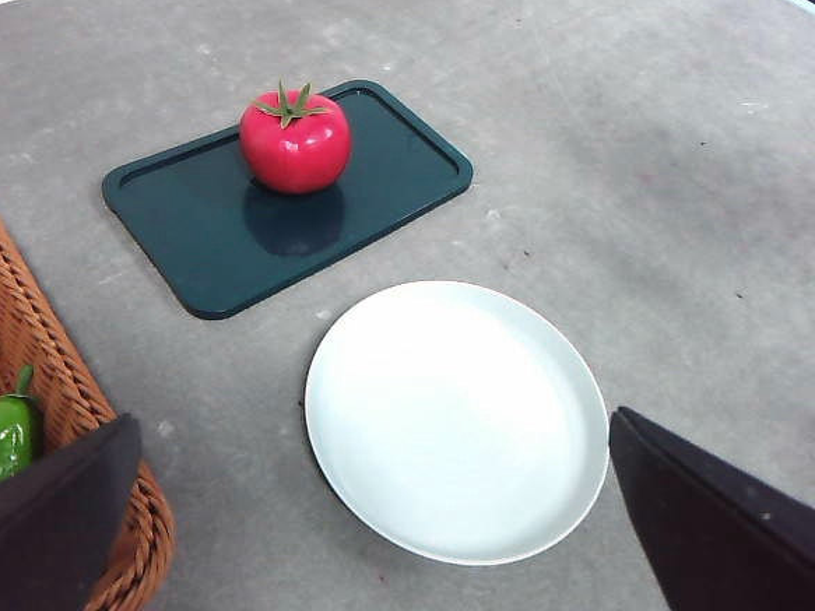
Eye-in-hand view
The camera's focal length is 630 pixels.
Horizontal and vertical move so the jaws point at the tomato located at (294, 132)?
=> Left 6.3 cm; up 0.7 cm
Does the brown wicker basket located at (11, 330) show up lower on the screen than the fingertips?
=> No
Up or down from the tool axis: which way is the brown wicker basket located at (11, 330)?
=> Down
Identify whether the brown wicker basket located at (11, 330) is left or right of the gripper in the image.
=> Left
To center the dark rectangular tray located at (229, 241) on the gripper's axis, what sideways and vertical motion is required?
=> Left 11.0 cm; down 6.9 cm
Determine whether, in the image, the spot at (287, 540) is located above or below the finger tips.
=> Below
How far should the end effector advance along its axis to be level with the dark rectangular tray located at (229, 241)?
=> About 34.2 cm
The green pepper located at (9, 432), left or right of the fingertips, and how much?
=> Left 18.8 cm
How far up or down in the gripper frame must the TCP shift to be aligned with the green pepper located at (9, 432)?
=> Down 11.6 cm
